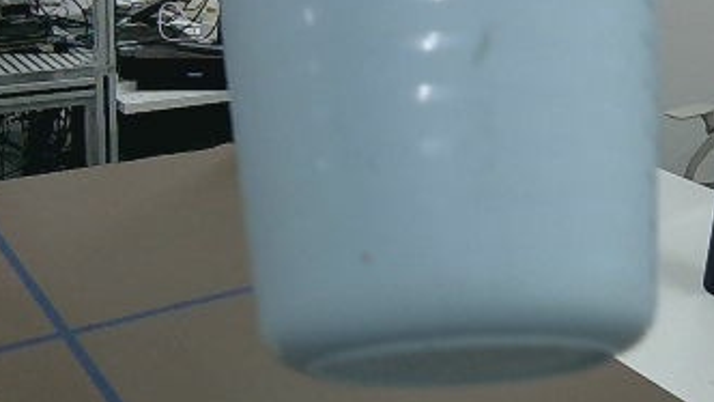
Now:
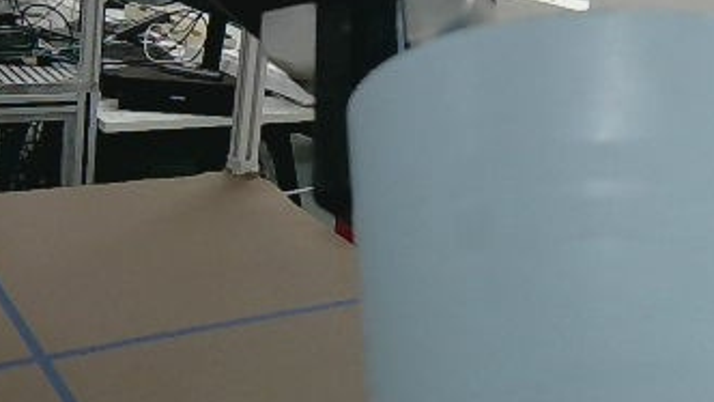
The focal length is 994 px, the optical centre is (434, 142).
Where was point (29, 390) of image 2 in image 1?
[53, 364]
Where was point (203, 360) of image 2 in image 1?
[223, 325]
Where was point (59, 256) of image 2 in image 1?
[79, 235]
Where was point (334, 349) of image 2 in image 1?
hidden
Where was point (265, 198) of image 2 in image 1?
hidden
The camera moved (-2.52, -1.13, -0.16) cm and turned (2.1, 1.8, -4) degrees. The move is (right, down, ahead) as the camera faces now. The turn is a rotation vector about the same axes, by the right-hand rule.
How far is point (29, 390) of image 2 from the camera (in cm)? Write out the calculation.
Match in image 1: (53, 364)
Lens distortion: small
Corrected for the turn = (53, 364) rotated by (-2.1, -1.8, 4) degrees = (-3, 377)
Parallax in x = -3 − 29 = -32 px
Pixels from centre = -3 − 434 = -437 px
Depth = (focal length × move right − pixels from centre × move ahead) / parallax = (994 × (-2.52) − (-437) × (-0.16)) / (-32) = (-2504.88 − 69.92) / (-32) = -2574.8 / (-32) = 80.5 cm
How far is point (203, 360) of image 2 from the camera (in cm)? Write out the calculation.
Match in image 1: (223, 325)
Lens distortion: small
Corrected for the turn = (223, 325) rotated by (-2.1, -1.8, 4) degrees = (175, 348)
Parallax in x = 175 − 203 = -28 px
Pixels from centre = 175 − 434 = -259 px
Depth = (focal length × move right − pixels from centre × move ahead) / parallax = (994 × (-2.52) − (-259) × (-0.16)) / (-28) = (-2504.88 − 41.44) / (-28) = -2546.32 / (-28) = 90.9 cm
